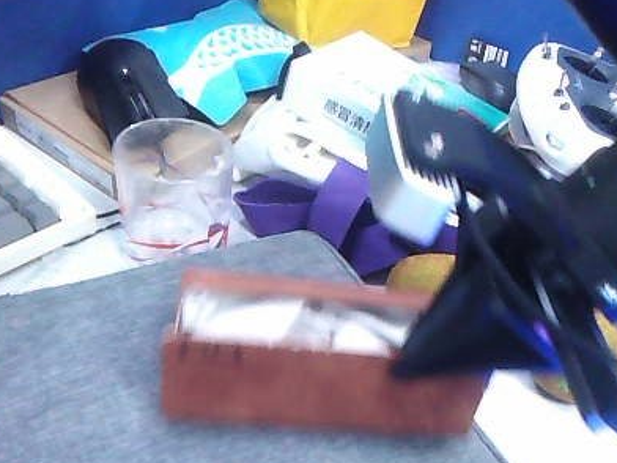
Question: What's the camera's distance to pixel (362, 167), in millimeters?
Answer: 523 millimeters

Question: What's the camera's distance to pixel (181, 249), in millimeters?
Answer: 479 millimeters

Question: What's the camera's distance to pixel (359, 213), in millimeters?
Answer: 510 millimeters

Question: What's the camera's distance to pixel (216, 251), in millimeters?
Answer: 470 millimeters

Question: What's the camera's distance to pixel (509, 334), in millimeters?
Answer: 302 millimeters

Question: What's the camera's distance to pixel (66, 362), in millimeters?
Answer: 386 millimeters

